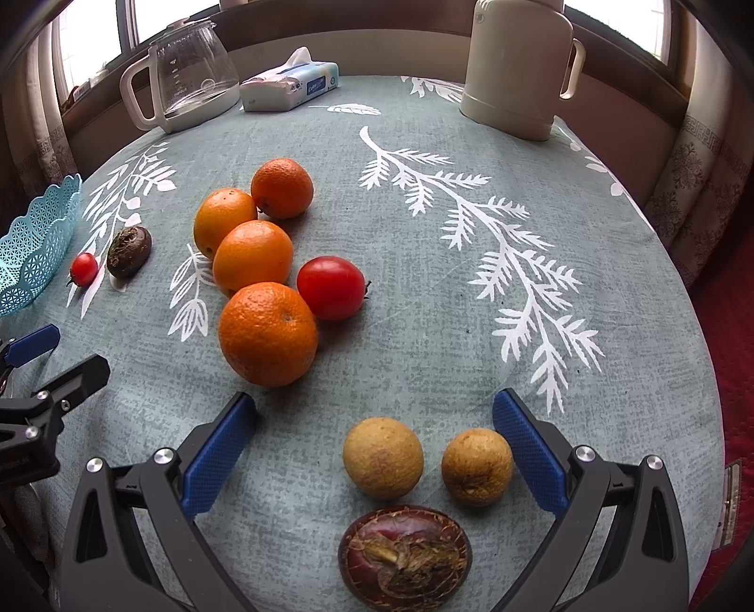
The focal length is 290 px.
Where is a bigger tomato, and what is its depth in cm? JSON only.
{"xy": [331, 288], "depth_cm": 11.4}
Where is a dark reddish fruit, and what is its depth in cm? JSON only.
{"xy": [405, 557], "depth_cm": 5.7}
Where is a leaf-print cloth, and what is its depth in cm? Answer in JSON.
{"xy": [471, 235], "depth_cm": 16.0}
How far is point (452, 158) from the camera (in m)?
0.209
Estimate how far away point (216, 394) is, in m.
0.109
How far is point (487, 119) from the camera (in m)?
0.263
